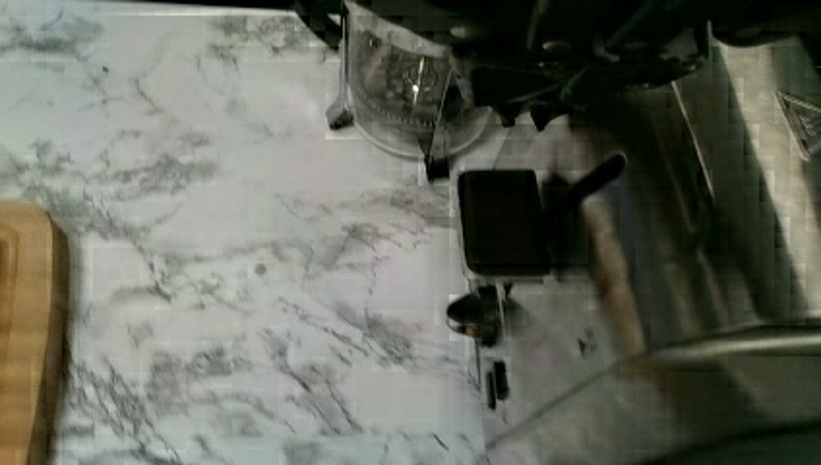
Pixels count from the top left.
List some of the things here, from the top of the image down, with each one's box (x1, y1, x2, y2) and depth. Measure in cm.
1. clear glass bowl: [347, 2, 490, 159], 31.8 cm
2. small black object: [457, 170, 550, 277], 18.7 cm
3. wooden cutting board: [0, 202, 68, 465], 28.9 cm
4. small black object: [447, 287, 502, 347], 25.6 cm
5. small black object: [494, 360, 509, 401], 23.8 cm
6. small black object: [486, 370, 498, 411], 25.2 cm

